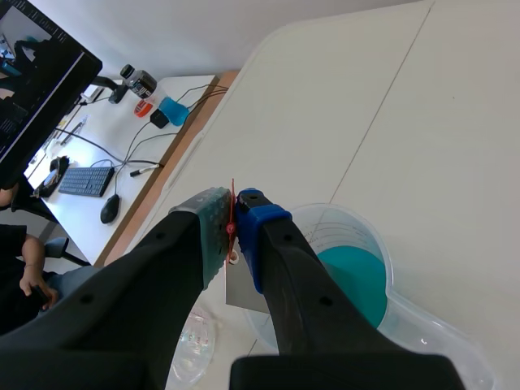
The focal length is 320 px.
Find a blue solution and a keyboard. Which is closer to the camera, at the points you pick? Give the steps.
Blue solution: pixel (174, 110), depth ≈ 98.4 cm
Keyboard: pixel (85, 182), depth ≈ 119.8 cm
Depths: 98.4 < 119.8
Closer to the camera: blue solution
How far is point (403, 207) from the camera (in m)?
0.266
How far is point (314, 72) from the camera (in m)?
0.412
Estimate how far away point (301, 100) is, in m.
0.402
